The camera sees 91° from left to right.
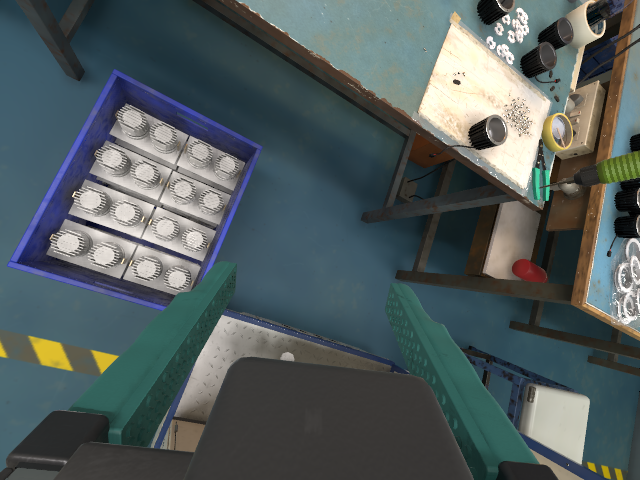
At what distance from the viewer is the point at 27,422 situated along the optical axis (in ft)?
3.063

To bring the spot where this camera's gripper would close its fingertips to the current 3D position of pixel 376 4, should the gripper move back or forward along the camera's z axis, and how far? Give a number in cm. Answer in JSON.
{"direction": "forward", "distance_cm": 39.6}

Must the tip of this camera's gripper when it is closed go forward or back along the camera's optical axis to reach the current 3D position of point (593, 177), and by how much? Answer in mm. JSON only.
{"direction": "forward", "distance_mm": 307}

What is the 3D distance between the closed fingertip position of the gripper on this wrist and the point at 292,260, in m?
1.119

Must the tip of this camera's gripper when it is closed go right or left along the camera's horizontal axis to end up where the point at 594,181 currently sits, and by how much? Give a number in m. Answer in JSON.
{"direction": "right", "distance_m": 0.423}

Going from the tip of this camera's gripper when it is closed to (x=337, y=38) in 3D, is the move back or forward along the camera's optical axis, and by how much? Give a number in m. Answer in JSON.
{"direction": "forward", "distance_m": 0.361}

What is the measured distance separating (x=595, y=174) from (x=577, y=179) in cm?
2.3

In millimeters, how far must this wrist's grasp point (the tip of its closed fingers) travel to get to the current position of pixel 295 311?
1146

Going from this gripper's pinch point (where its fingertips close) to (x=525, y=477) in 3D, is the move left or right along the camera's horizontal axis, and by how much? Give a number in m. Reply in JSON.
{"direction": "right", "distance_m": 0.048}

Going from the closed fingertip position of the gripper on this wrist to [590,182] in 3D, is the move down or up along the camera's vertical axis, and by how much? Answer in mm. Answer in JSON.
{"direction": "up", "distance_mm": 113}

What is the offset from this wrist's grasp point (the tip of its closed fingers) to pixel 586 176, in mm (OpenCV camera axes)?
(413, -123, 312)

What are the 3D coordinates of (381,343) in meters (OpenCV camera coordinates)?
(0.283, 0.476, 1.436)

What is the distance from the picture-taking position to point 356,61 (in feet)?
1.777

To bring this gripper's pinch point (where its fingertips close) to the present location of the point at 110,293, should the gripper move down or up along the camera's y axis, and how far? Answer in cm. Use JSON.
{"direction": "down", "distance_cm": 10.4}

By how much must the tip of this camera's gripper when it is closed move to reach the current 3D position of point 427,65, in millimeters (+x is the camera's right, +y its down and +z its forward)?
(212, -364, 438)

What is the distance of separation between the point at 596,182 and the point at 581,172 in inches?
0.98

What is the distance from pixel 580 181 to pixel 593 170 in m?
0.022

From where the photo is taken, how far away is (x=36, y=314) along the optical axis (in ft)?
3.118

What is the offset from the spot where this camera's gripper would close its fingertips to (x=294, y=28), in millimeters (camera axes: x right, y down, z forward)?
(-37, -363, 331)

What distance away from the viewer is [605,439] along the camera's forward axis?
2117 millimetres
